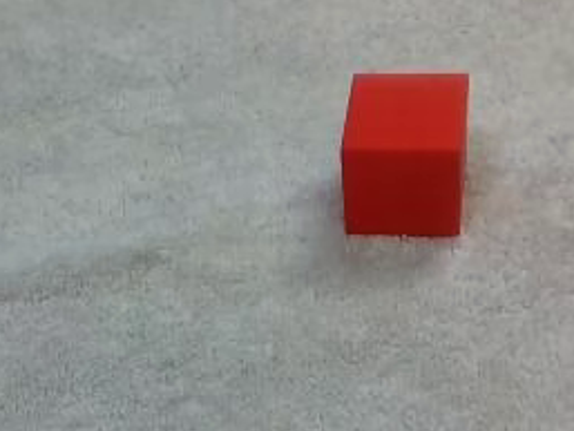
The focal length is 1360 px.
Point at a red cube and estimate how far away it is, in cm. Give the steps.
Pixel: (405, 150)
Opposite edges: (404, 72), (404, 235)
Span in pixels = 235 - 72 = 163 px
True span ≈ 5.4 cm
Distance = focal length * true span / span in pixels = 1360 * 5.4 / 163 = 45.1 cm
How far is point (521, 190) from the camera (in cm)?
46.4
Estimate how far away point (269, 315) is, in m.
0.439
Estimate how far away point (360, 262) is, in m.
0.450
